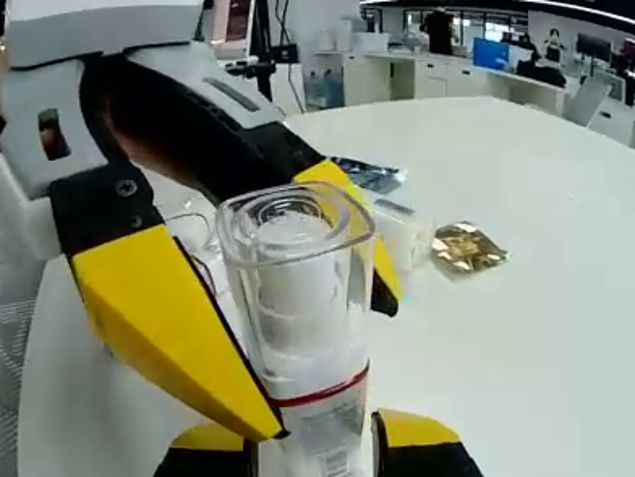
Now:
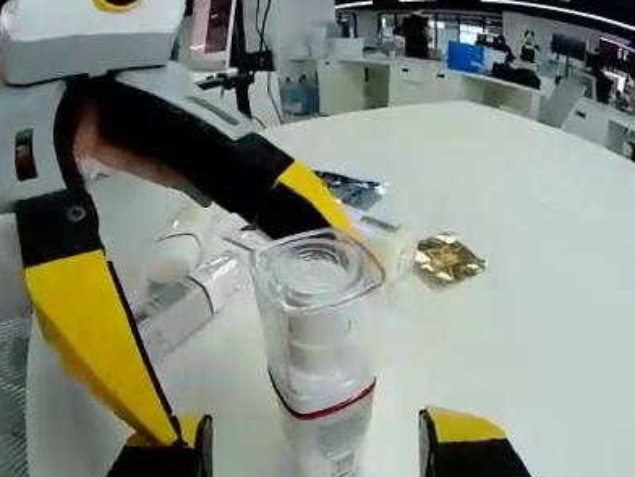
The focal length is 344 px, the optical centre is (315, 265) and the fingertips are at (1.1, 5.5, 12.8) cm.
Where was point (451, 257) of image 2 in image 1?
[470, 246]
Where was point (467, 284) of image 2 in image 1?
[486, 275]
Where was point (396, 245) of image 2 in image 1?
[411, 230]
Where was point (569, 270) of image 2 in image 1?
[592, 265]
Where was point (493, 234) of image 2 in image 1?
[514, 226]
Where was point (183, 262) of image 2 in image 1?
[191, 240]
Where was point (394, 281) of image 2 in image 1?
[409, 269]
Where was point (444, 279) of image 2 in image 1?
[462, 269]
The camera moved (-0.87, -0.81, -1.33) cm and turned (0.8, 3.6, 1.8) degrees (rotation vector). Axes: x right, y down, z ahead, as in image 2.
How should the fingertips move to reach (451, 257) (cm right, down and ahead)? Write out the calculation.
Match in image 1: (470, 246)
Lens distortion: too large to triangulate
Depth ~ 28.0 cm
Right of the camera ~ 11.7 cm
Down from the camera ~ -0.7 cm
From the fingertips = (right, down, depth) - fingertips = (11.7, -0.7, 28.0) - (1.1, 5.5, 12.8) = (10.6, -6.2, 15.2) cm
Is that point where the fingertips would close? no
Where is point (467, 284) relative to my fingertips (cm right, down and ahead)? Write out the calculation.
Match in image 1: (486, 275)
Lens distortion: too large to triangulate
Depth ~ 25.4 cm
Right of the camera ~ 12.1 cm
Down from the camera ~ 1.5 cm
From the fingertips = (right, down, depth) - fingertips = (12.1, 1.5, 25.4) - (1.1, 5.5, 12.8) = (11.0, -4.0, 12.6) cm
Is that point where the fingertips would close? no
